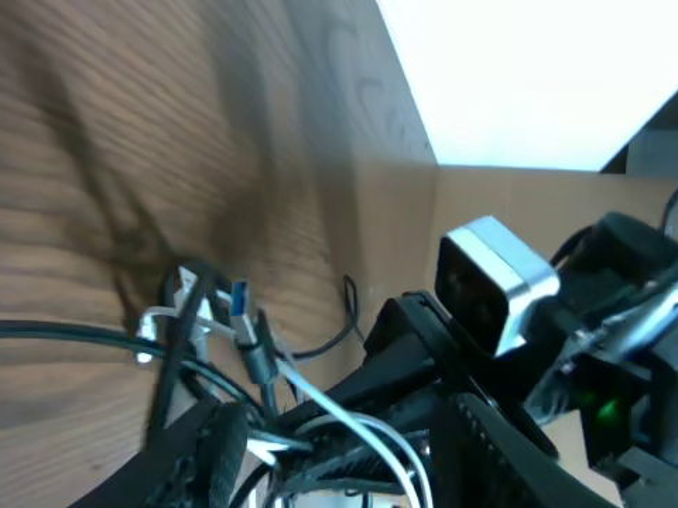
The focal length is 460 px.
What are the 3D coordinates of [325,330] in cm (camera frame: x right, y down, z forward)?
(-1.3, 7.4, 44.3)

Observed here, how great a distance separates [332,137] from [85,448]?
31.1 centimetres

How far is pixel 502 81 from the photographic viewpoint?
2.337 ft

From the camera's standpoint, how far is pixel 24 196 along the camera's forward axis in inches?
5.66

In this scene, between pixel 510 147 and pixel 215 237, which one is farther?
pixel 510 147

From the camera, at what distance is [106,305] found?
0.589 ft

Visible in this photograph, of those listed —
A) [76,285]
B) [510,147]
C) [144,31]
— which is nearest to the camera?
[76,285]

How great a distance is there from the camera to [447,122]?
88.4 centimetres

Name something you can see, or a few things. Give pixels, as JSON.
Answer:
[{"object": "white cord", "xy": [346, 415]}]

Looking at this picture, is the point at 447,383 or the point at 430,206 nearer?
the point at 447,383

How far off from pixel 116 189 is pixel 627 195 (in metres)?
1.074

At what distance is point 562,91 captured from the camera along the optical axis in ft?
2.353

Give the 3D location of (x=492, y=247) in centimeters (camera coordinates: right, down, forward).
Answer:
(5.7, -0.2, 17.1)

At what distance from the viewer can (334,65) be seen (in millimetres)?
399

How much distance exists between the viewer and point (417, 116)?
82.3 cm

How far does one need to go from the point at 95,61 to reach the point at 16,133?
0.043m

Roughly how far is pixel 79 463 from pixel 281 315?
180 millimetres

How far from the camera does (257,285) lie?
0.302 m
